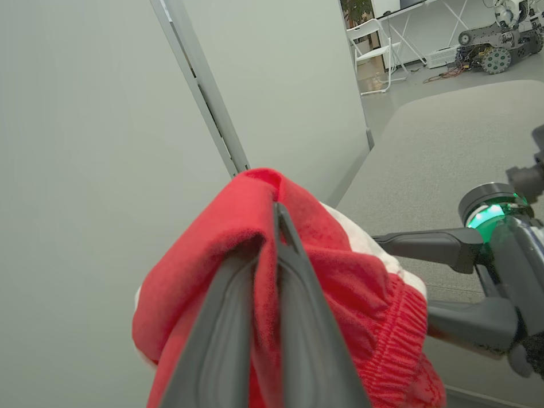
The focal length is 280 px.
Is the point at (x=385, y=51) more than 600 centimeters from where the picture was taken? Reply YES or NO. NO
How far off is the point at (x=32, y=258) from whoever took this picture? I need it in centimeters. 39.6 centimeters
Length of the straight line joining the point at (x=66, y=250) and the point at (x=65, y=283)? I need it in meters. 0.054 meters
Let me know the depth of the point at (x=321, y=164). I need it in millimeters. 1125 millimeters
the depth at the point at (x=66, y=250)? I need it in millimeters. 435 millimeters
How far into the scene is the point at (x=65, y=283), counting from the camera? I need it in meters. 0.433 meters
